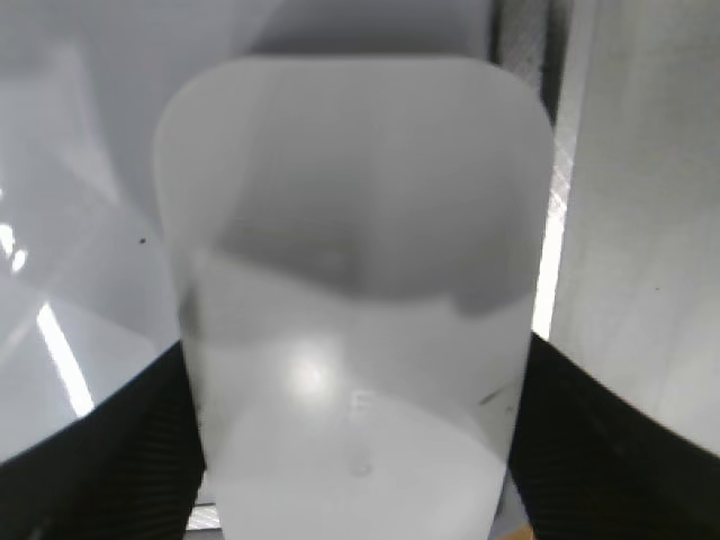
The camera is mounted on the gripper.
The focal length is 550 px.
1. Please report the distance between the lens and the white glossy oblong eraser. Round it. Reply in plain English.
The range from the camera to the white glossy oblong eraser is 9 cm.
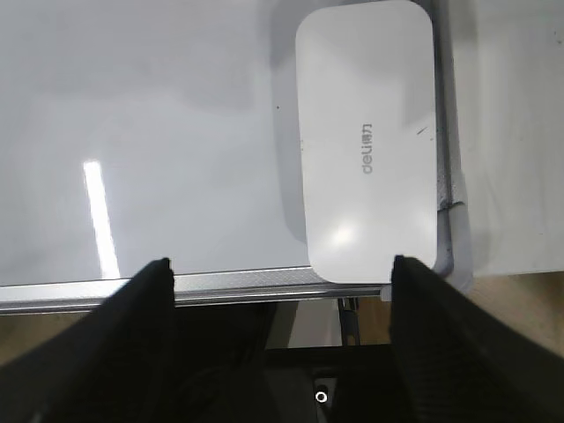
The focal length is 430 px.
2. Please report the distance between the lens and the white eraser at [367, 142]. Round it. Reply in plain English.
The range from the camera to the white eraser at [367, 142] is 21 cm.
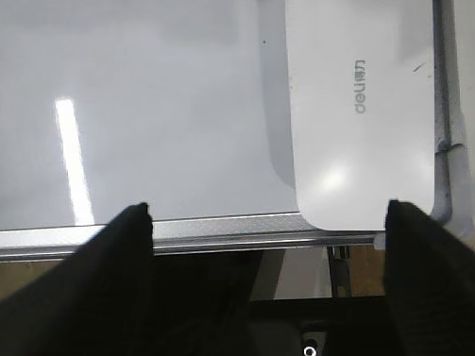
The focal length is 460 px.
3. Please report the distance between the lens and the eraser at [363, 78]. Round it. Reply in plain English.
The range from the camera to the eraser at [363, 78] is 21 cm.
